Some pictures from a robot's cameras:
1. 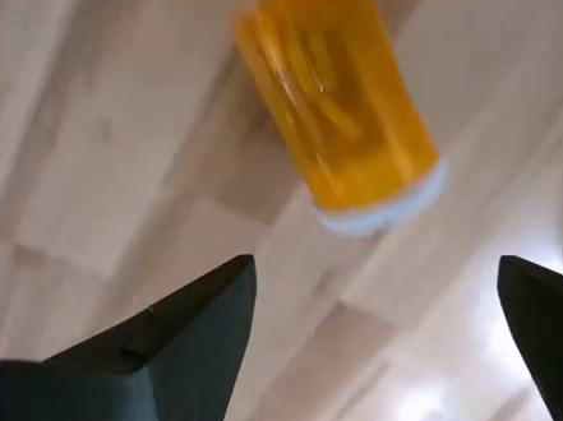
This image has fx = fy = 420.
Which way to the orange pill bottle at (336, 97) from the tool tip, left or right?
left

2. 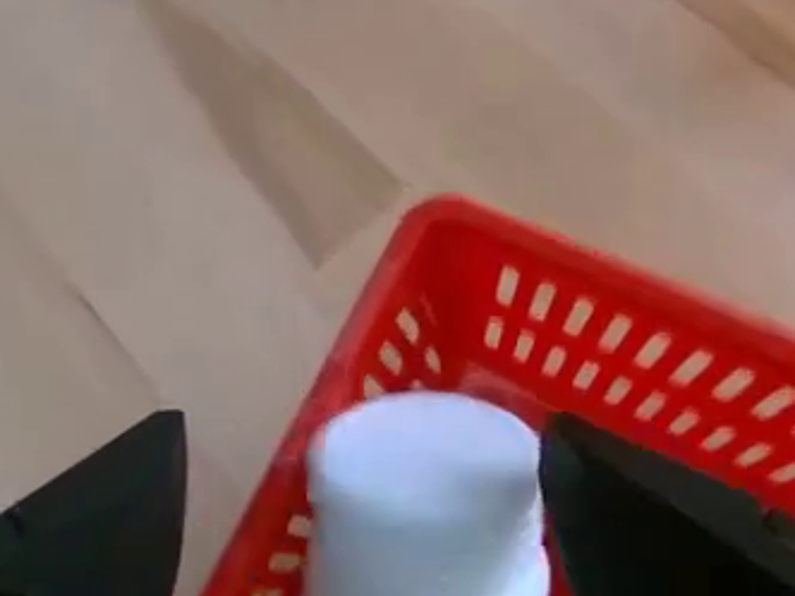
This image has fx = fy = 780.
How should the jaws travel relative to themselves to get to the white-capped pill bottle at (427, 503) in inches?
right: 0.3 / down: 0.4 / back: 0.1

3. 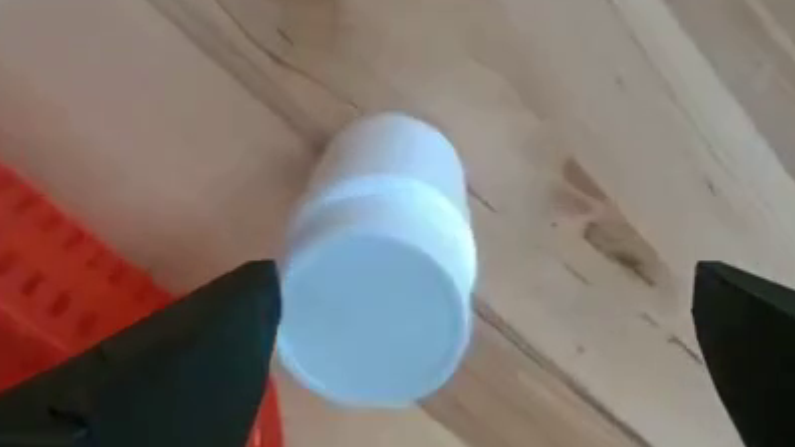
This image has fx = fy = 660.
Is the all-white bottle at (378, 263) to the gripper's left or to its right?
left

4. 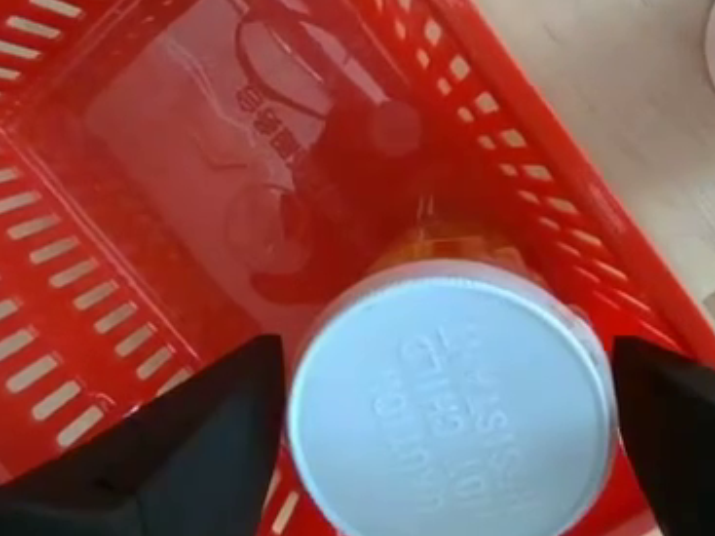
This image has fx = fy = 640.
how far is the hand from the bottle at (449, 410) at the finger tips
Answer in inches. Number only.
0.8

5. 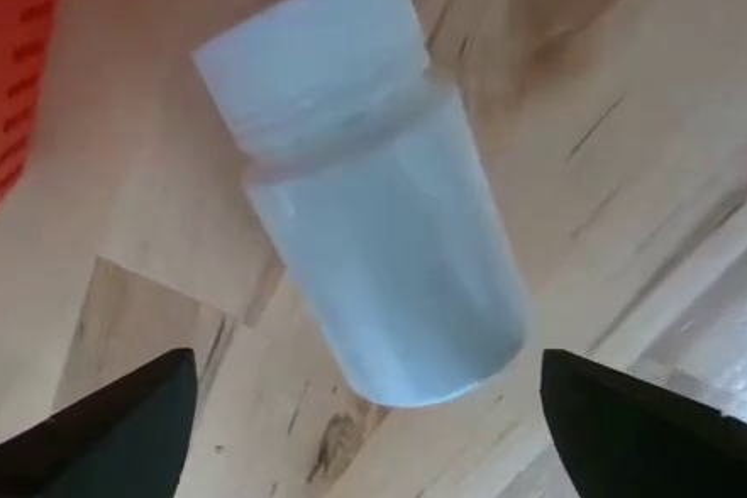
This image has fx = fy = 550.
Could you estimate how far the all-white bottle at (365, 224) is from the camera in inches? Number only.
3.4

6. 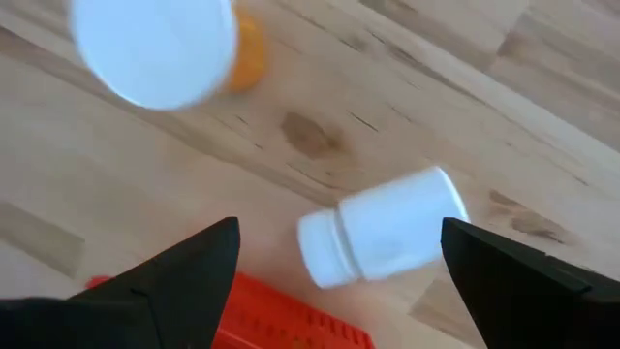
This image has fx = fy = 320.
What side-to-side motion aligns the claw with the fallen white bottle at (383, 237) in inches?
right: 0.7

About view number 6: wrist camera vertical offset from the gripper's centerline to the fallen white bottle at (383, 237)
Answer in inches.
down: 0.6

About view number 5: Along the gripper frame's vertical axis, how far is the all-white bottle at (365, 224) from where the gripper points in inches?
up: 1.3

